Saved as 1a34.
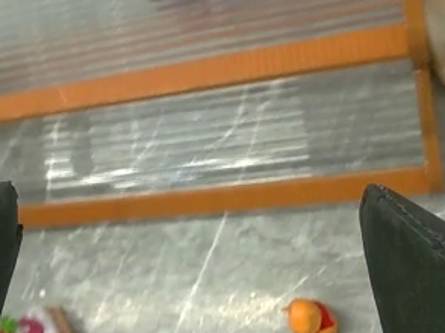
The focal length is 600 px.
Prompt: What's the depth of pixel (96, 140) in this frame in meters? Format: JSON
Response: {"answer_m": 0.583}

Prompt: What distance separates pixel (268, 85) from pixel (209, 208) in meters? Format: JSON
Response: {"answer_m": 0.126}

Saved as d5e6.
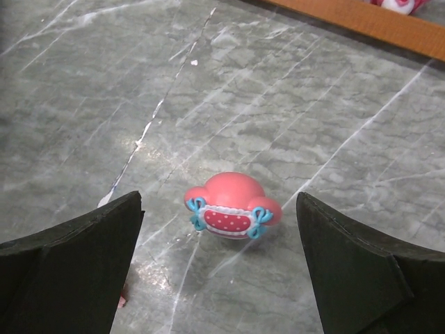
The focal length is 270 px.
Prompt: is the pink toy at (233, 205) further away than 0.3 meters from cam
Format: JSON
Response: {"answer": false}

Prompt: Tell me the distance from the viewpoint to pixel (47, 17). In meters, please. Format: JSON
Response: {"answer_m": 0.267}

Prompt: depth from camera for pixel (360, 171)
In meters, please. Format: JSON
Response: {"answer_m": 0.201}

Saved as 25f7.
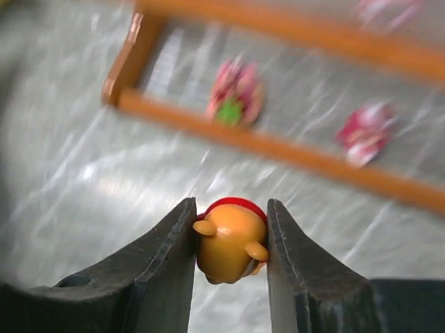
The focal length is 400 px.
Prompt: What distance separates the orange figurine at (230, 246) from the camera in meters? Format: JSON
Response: {"answer_m": 0.126}

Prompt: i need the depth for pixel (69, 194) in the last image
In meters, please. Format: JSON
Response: {"answer_m": 0.420}

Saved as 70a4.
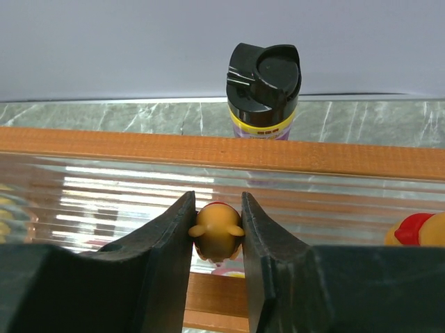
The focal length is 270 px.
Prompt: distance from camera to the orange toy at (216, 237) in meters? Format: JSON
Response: {"answer_m": 0.119}

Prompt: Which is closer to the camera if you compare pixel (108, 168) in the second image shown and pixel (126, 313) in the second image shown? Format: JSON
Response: {"answer": "pixel (126, 313) in the second image shown"}

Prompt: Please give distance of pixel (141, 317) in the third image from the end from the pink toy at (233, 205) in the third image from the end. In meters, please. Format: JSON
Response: {"answer_m": 0.112}

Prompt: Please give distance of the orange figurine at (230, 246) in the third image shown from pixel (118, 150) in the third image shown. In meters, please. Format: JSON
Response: {"answer_m": 0.322}

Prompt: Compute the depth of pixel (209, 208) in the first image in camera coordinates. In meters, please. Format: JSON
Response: {"answer_m": 0.493}

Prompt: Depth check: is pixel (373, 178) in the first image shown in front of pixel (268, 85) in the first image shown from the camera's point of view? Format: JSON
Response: {"answer": true}

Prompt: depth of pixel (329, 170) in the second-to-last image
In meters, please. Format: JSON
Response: {"answer_m": 0.367}

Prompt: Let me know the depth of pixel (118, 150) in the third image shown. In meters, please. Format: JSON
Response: {"answer_m": 0.426}

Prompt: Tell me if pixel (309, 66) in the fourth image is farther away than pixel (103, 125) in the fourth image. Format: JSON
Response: {"answer": false}

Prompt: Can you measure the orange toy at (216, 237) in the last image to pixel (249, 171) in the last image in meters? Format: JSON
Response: {"answer_m": 0.066}

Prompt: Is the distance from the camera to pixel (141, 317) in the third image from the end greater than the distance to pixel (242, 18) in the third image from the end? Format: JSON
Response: {"answer": false}

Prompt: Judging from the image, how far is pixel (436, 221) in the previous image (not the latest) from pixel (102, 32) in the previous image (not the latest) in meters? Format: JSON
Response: {"answer_m": 0.412}

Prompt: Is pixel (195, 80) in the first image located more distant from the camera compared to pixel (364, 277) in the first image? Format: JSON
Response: {"answer": false}

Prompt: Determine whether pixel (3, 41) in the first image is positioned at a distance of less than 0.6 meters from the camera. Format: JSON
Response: {"answer": true}

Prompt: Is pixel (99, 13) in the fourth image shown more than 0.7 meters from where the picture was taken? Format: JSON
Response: {"answer": false}

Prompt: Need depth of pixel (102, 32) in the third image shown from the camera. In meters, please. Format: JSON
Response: {"answer_m": 0.470}

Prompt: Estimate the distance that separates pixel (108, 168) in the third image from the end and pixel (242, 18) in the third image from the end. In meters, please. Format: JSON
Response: {"answer_m": 0.176}

